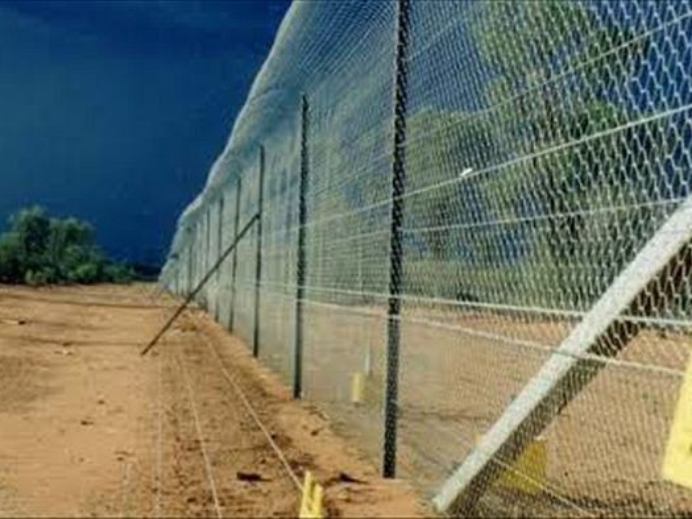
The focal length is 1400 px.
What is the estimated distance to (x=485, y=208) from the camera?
4.98 metres

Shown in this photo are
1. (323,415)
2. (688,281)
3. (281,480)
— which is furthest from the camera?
(323,415)

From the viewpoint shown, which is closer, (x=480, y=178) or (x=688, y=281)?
(x=688, y=281)

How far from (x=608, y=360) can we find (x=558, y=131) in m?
0.96

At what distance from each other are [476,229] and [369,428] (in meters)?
2.37

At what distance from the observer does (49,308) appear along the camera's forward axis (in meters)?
33.4

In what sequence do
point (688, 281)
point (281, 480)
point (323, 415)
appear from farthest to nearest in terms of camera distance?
point (323, 415)
point (281, 480)
point (688, 281)

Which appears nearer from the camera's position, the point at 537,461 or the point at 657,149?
the point at 657,149

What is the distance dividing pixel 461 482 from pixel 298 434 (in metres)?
3.60

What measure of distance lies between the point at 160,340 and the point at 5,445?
12454mm

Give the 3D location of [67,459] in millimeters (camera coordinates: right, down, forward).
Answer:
(-1407, 1010, 7036)

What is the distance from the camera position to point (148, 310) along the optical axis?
119 feet

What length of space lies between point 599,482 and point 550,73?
2250mm

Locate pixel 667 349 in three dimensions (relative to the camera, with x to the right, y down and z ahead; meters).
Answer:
(0.89, 0.25, 3.86)

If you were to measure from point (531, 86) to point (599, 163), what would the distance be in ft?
2.01

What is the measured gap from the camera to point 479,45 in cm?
511

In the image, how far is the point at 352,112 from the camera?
8174 mm

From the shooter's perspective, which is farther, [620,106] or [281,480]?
[281,480]

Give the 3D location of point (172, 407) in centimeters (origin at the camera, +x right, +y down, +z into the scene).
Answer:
(-124, 106, 991)

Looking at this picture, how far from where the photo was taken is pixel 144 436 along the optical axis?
26.6 feet

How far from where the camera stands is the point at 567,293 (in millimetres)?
4270

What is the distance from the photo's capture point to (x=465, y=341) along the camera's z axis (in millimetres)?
5536

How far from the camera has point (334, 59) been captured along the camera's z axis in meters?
8.79
